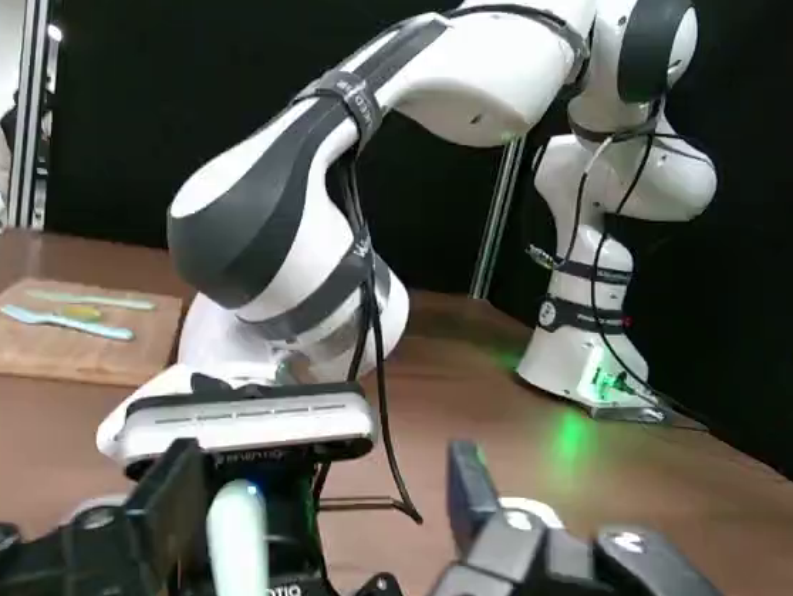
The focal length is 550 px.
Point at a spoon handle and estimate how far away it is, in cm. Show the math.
Position in the image: (236, 541)
Endpoints: (210, 547), (268, 544)
Size in pixels = √((268 - 210)² + (547 - 544)²) = 58 px
True size ≈ 2.2 cm
Distance from the camera = focal length · true size / size in pixels = 550 · 2.2 / 58 = 20.9 cm
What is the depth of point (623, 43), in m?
0.475
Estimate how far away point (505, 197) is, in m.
1.288
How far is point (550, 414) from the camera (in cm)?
71.1
